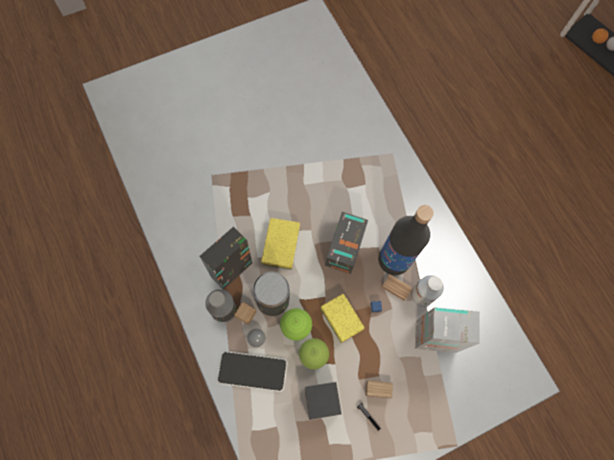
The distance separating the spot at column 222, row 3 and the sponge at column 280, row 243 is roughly 1.6 metres.
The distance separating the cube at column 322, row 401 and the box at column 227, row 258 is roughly 0.3 metres.
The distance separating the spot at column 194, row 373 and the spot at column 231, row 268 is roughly 0.9 metres.
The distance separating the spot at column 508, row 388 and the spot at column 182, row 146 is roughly 0.9 metres.
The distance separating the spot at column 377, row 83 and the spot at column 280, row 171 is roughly 1.2 metres.
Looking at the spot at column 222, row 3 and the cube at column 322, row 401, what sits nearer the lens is the cube at column 322, row 401.
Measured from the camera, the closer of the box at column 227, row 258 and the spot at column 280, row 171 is the box at column 227, row 258.
